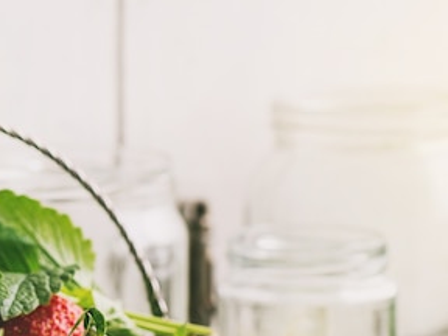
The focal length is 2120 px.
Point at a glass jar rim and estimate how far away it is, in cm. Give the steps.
Location: (310, 249)
Endpoints: (229, 246), (386, 252)
Span in the image = √((386 - 229)² + (252 - 246)²) = 157 px
True span ≈ 6.3 cm
Distance = focal length · true span / span in the image = 2120 · 6.3 / 157 = 85.1 cm
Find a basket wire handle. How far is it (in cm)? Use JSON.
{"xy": [41, 150], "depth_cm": 75.2}
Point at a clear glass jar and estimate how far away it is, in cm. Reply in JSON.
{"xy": [422, 231], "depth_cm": 92.1}
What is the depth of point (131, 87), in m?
0.929
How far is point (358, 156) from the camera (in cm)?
92.4
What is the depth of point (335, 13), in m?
0.976
